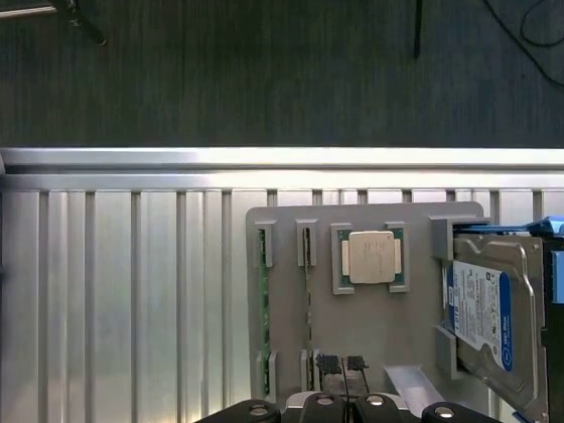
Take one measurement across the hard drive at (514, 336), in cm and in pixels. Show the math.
Actual span ~ 10.0 cm
Edge pixels: (511, 235), (517, 410)
Span in the image = sqrt((517 - 511)**2 + (410 - 235)**2) = 175 px
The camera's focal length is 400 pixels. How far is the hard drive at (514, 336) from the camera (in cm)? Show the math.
Distance = focal length * actual span / span in the image = 400 * 10.0 / 175 = 22.9 cm
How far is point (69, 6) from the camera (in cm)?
100.1
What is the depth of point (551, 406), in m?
0.198
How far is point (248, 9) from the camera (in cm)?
119.2
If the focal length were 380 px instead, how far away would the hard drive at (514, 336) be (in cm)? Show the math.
Distance = focal length * actual span / span in the image = 380 * 10.0 / 175 = 21.7 cm
